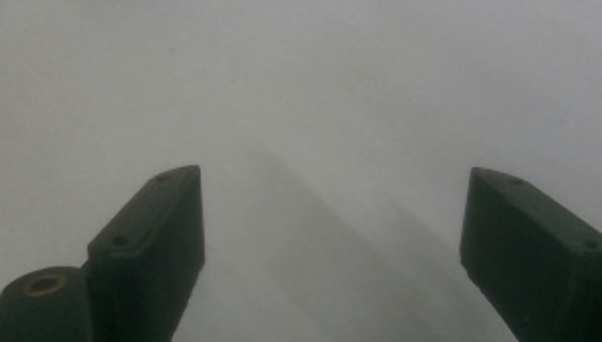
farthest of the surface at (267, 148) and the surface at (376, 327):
surface at (267, 148)
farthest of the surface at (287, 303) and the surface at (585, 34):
surface at (585, 34)
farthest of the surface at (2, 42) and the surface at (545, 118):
surface at (2, 42)
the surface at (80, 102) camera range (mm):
152
